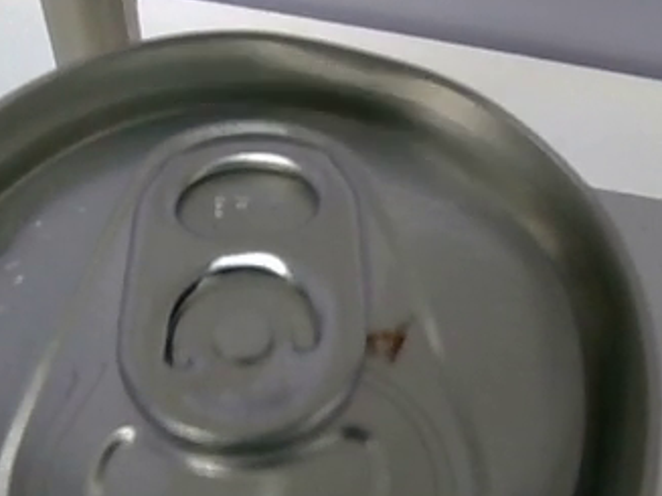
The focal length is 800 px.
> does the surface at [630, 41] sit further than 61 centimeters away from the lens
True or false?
False.
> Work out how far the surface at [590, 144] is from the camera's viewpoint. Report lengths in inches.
Approximately 14.2 inches.
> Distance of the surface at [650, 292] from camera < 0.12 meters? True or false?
False.
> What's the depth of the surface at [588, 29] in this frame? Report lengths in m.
Approximately 0.393 meters.
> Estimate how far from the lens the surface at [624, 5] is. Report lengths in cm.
Approximately 38.1 centimeters.
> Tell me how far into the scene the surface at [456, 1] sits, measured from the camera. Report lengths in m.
Approximately 0.393 meters.
